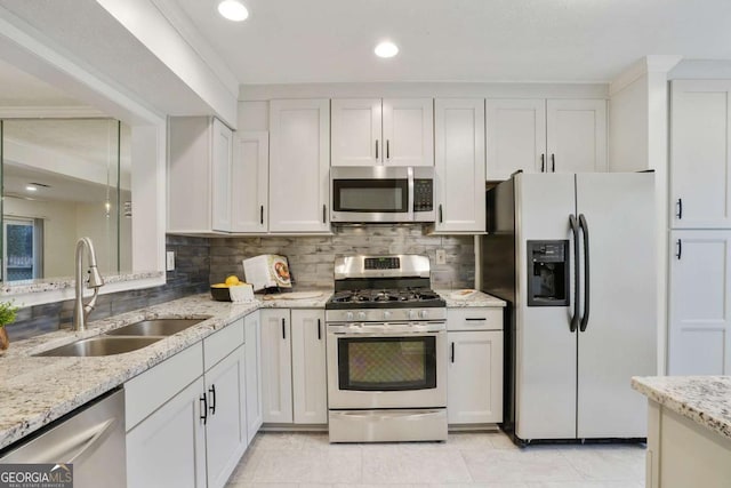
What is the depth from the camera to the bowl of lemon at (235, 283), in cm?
222.9
